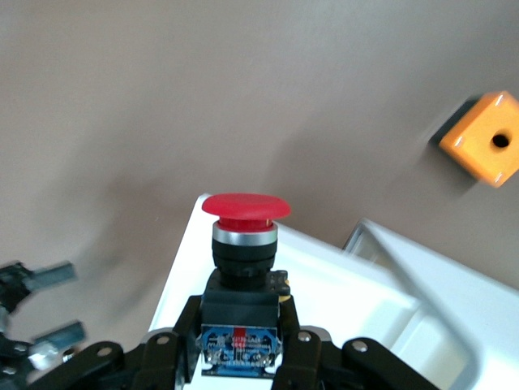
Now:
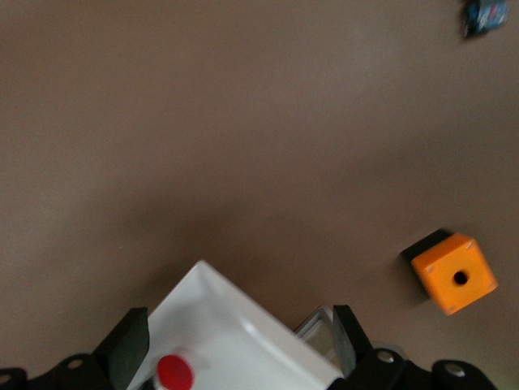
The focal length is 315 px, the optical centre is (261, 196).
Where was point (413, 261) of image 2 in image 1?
[441, 142]
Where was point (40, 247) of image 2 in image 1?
[92, 238]
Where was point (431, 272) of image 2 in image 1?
[463, 144]
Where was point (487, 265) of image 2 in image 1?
out of view
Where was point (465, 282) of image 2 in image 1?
[507, 144]
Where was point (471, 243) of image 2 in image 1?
[502, 97]
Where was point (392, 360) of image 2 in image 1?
on the gripper
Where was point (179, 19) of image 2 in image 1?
out of view
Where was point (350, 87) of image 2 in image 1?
out of view
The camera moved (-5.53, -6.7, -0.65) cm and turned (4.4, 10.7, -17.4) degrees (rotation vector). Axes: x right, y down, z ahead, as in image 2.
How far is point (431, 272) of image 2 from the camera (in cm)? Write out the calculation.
Same point in image 1: (463, 144)
Lens distortion: small
With the camera's turn undone = (463, 144) rotated by (-4.4, -10.7, 17.4) degrees = (390, 220)
Shift in y = 220 - 272 = -52 px
Pixels from centre = 220 - 196 = 24 px
Depth = (focal length * move down - pixels from centre * move ahead) / shift = (315 * (-6.7) - 24 * (-0.65)) / (-52) = (-2110.5 - (-15.6)) / (-52) = -2094.9 / (-52) = 40.3 cm
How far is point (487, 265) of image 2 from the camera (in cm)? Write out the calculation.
Same point in image 1: out of view, so can't triangulate
Estimated depth ~ 47.0 cm
